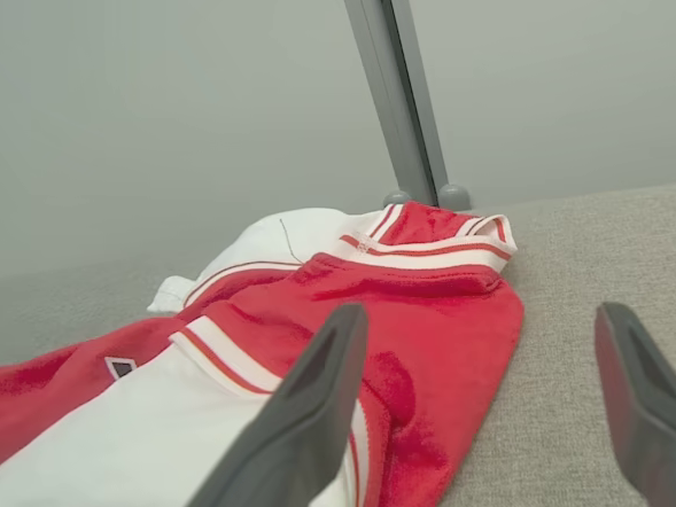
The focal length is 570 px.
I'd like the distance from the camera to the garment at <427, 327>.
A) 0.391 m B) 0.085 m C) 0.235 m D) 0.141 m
C

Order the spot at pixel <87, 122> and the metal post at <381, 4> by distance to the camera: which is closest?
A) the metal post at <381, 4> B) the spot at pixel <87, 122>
A

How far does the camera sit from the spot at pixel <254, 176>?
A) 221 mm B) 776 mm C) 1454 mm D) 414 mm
B

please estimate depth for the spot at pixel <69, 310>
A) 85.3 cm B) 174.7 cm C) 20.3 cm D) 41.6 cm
D

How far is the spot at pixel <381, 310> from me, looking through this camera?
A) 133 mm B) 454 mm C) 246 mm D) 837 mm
C

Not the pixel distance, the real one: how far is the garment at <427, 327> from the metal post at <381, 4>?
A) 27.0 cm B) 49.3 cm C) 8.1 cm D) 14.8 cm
B

